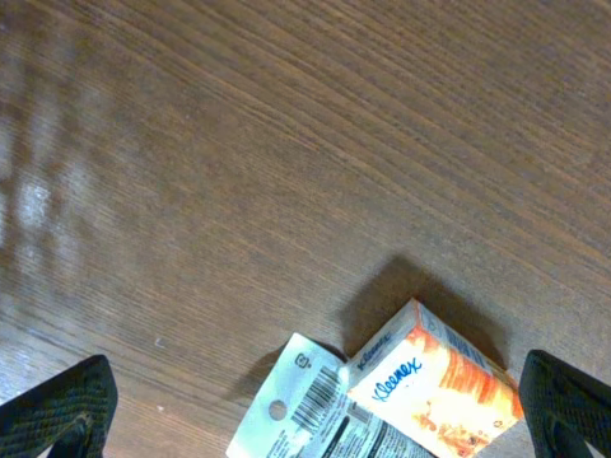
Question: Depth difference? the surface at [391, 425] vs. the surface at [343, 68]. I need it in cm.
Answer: The range offset of the surface at [391, 425] beyond the surface at [343, 68] is 4.1 centimetres.

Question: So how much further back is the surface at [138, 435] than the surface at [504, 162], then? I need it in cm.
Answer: The depth gap between the surface at [504, 162] and the farther surface at [138, 435] is 7.2 centimetres.

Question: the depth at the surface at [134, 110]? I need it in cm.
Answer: The surface at [134, 110] lies at roughly 18.8 centimetres from the camera.

